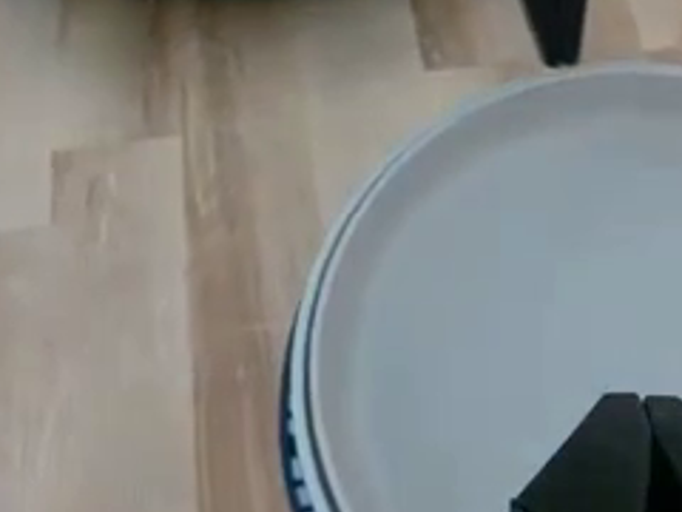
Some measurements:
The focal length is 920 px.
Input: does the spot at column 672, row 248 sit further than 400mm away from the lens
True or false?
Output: false
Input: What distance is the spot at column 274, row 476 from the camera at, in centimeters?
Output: 28
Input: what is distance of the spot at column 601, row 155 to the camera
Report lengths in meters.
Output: 0.28
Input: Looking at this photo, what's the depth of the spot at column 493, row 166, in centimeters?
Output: 28
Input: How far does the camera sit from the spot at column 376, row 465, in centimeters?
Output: 25
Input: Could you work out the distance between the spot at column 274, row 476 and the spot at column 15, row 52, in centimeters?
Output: 20
